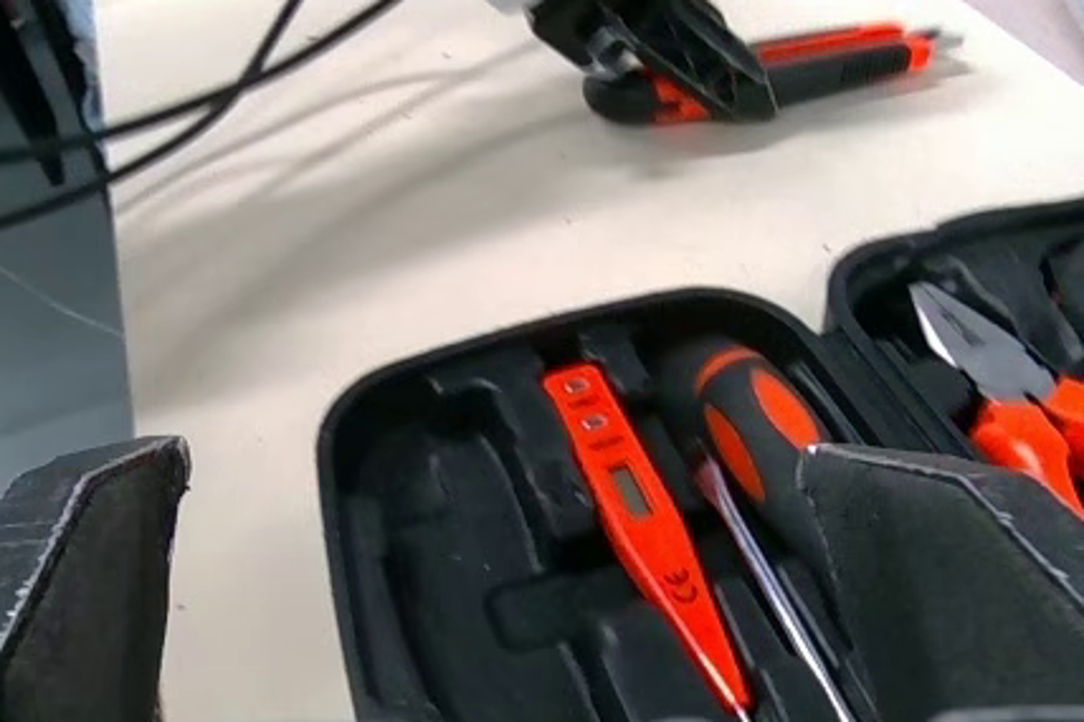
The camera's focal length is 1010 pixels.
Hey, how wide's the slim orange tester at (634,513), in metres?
0.018 metres

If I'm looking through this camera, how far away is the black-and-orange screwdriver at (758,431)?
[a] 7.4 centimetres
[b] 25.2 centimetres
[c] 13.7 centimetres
b

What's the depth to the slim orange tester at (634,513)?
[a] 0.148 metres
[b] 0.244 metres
b

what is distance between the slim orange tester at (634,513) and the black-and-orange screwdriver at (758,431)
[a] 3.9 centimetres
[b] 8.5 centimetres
a

